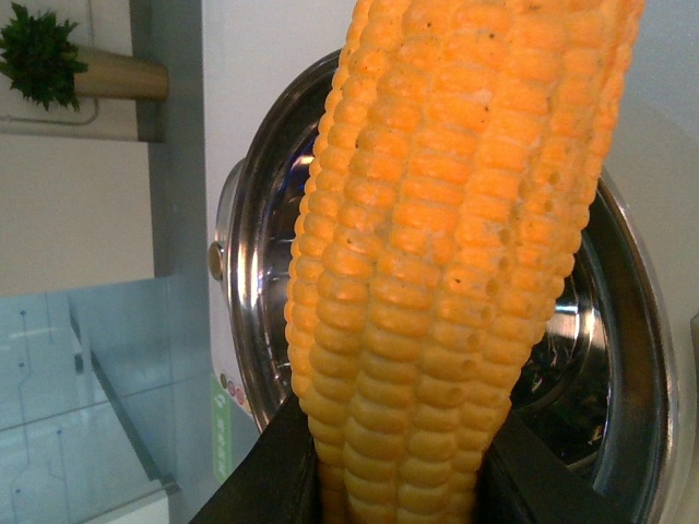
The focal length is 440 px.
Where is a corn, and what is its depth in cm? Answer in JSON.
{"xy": [459, 250], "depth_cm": 6.2}
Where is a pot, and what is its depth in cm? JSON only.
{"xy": [248, 250], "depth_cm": 29.4}
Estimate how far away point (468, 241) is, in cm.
6.2
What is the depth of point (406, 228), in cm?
6.3
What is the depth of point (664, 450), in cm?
10.5
